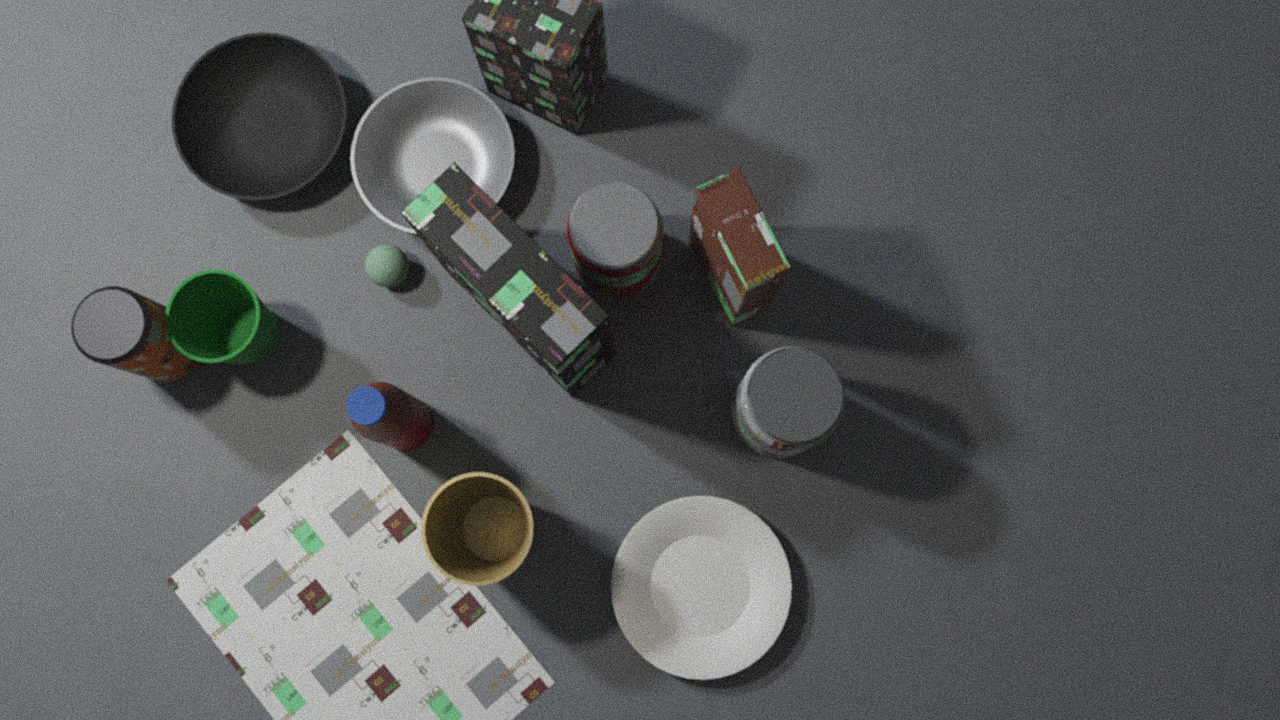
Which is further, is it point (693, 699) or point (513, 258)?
point (693, 699)

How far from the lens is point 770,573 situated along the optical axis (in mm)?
1016

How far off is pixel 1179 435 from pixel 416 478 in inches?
27.61

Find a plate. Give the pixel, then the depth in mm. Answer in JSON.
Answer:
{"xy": [701, 587], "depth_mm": 1023}

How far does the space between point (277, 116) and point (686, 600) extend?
59.8cm

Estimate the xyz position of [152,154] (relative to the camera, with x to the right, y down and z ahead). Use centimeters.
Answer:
(-46.7, -19.7, 108.9)

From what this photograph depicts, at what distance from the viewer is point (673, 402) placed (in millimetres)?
1052

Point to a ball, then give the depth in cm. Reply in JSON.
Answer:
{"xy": [387, 265], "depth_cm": 103.2}

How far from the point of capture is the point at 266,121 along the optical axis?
108.9 cm

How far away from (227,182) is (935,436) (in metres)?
0.698

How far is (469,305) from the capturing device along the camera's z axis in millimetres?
1066

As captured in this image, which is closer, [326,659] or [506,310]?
[506,310]

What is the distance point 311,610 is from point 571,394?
304 millimetres

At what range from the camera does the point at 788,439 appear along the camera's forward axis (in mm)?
920

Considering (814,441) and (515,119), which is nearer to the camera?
(814,441)

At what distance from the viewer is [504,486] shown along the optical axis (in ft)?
3.121

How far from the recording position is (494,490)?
3.281ft

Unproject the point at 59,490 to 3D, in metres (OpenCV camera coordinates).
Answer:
(-0.532, 0.120, 1.042)

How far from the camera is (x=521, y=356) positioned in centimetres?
105.9
